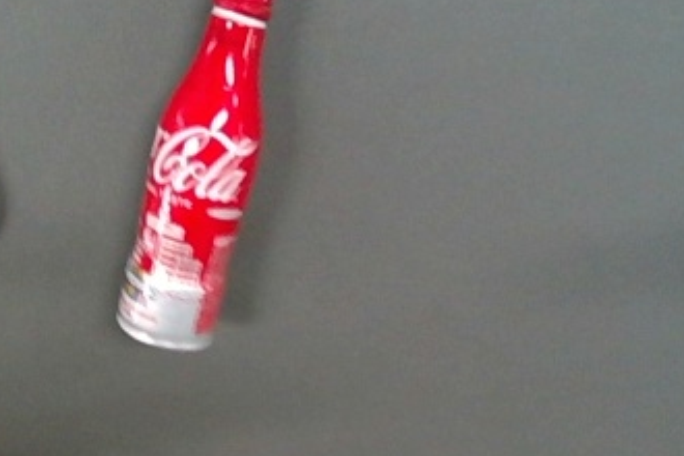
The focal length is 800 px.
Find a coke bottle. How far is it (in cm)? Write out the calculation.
Pixel: (210, 133)
Opposite edges: (151, 148), (253, 170)
Span in the image = √((253 − 151)² + (170 − 148)²) = 104 px
Physical span ≈ 4.9 cm
Depth = focal length × physical span / span in the image = 800 × 4.9 / 104 = 37.7 cm
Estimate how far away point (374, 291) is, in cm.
46.1
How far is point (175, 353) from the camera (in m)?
0.472
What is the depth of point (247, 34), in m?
0.370
